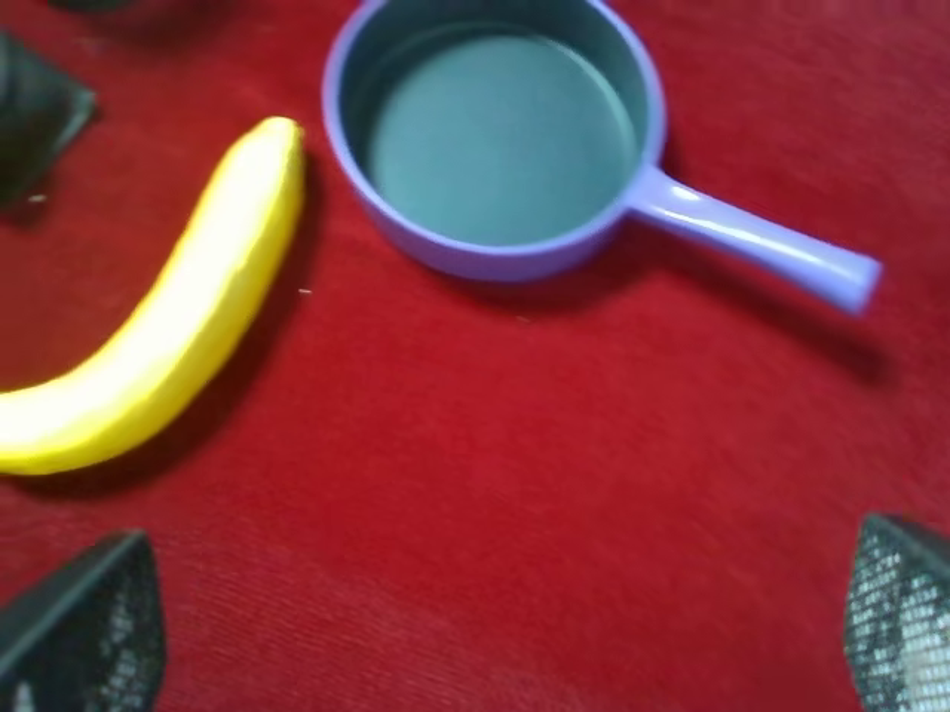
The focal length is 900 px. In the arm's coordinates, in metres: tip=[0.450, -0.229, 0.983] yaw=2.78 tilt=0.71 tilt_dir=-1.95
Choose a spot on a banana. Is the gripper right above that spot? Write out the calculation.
Banana: pixel (164, 341)
Spot straight below the gripper: (453, 631)
Error right in the picture ≈ -0.113 m
Error up in the picture ≈ 0.108 m
Picture right, in the arm's axes = (cos(yaw), sin(yaw)) = (cos(2.78), sin(2.78)) = (-0.935, 0.354)
Picture up, in the arm's axes = (-sin(yaw), cos(yaw)) = (-0.354, -0.935)
Move = error right × picture right + error up × picture up = -0.113 × (-0.935, 0.354) + 0.108 × (-0.354, -0.935) = (0.067, -0.141) m
Goal = tip + move = (0.450, -0.229) + (0.067, -0.141) = (0.517, -0.370) m
Length of the move = √(0.067² + (-0.141)²) = 0.156 m
Lined up (within 0.02 m)? 0.156 ≥ 0.02, so no
